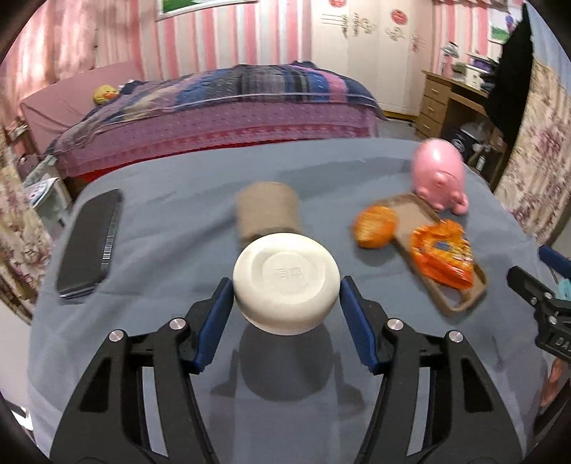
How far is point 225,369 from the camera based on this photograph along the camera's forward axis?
117 millimetres

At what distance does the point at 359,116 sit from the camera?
3.147 feet

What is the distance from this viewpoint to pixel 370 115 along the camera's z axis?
0.936m

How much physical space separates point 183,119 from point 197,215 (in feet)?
3.066

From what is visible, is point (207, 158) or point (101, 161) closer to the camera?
point (207, 158)

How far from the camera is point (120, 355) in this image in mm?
48

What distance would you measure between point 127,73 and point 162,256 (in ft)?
9.918

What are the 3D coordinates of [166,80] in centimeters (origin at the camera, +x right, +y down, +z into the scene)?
(-150.8, -185.2, 202.8)

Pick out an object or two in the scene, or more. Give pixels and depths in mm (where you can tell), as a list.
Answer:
- orange peel [374,227]: 179 mm
- bed [221,107]: 882 mm
- black phone [91,239]
- round white lid-like disc [285,277]: 111 mm
- cardboard tube [267,212]: 173 mm
- wooden desk [453,104]: 1283 mm

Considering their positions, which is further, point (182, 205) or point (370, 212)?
point (182, 205)

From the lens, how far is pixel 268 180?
232mm

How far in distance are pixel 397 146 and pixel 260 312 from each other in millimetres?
359

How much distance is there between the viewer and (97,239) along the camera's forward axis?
173 mm

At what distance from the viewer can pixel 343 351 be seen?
12.6 cm

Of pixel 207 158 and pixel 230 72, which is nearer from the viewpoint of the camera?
pixel 207 158

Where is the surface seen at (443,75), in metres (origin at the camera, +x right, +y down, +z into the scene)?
(1.740, -1.670, 1.493)

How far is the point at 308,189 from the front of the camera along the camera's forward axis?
0.237 m

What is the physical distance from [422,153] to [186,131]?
103.2cm
